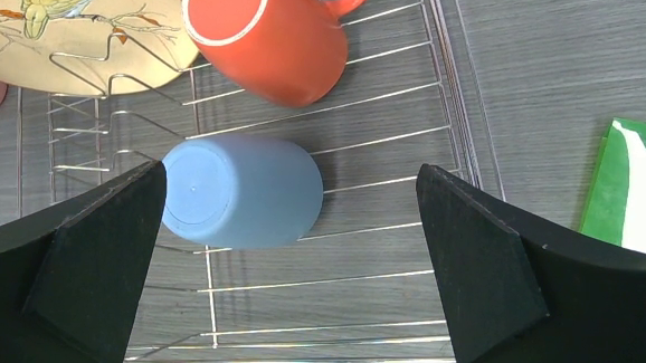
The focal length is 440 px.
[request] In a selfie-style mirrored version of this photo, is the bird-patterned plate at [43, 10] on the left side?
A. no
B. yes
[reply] A
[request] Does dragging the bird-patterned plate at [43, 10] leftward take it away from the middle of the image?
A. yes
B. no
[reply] A
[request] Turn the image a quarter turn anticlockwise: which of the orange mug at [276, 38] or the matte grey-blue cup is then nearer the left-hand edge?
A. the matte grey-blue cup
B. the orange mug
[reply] B
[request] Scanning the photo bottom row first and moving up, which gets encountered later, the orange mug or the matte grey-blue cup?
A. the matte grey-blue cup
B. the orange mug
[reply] B
